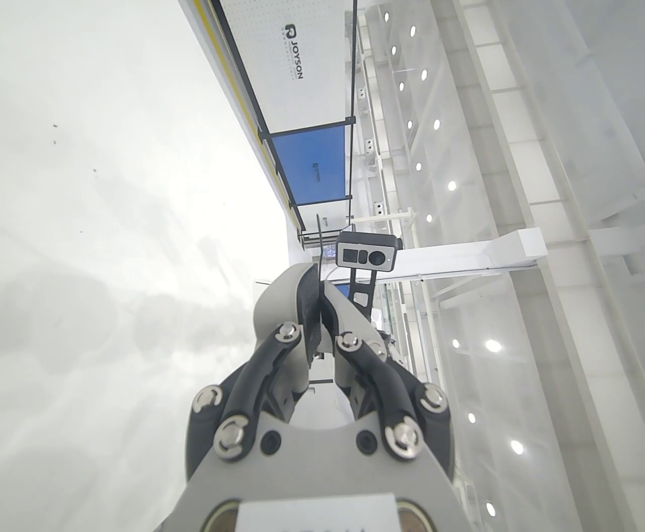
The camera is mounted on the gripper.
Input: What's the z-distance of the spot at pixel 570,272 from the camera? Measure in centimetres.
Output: 233.5 centimetres
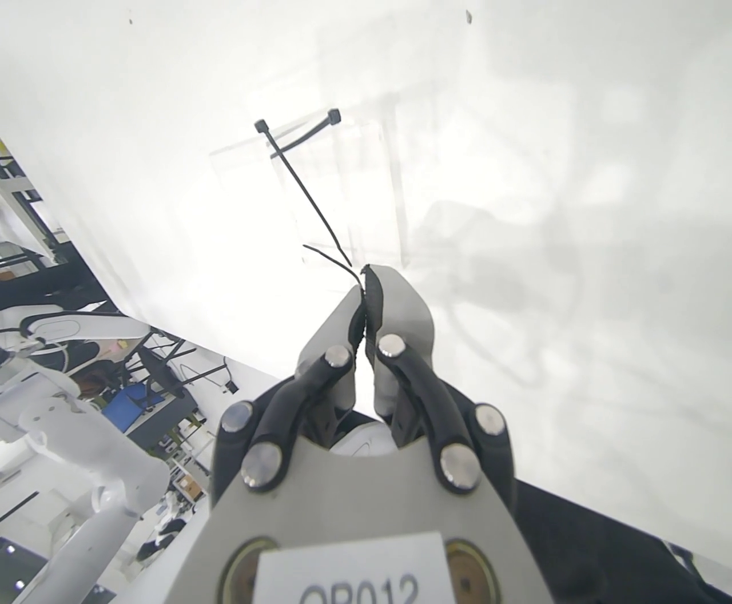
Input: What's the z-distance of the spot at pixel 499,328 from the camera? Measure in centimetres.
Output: 15.3 centimetres
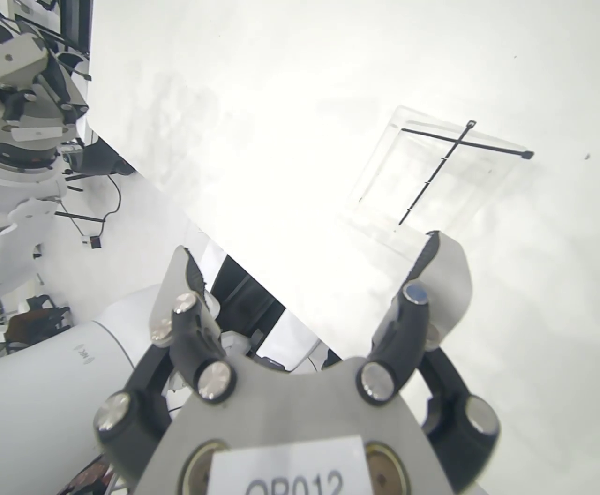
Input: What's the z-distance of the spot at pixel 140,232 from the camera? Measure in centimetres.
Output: 154.2 centimetres
